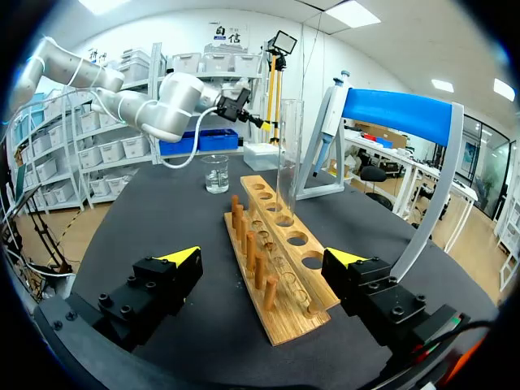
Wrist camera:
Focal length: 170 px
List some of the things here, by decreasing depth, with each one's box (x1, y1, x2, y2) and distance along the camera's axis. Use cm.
blue plastic bin: [199, 128, 238, 151]; 168.4 cm
blue plastic bin: [159, 132, 195, 156]; 156.3 cm
white storage bin: [233, 54, 261, 76]; 145.2 cm
white storage bin: [121, 135, 150, 158]; 144.6 cm
white storage bin: [204, 54, 232, 72]; 136.1 cm
black stool: [360, 166, 393, 210]; 130.9 cm
white storage bin: [172, 53, 202, 73]; 120.8 cm
glass beaker: [202, 154, 229, 193]; 38.5 cm
wooden test tube rack: [224, 176, 339, 345]; 16.4 cm

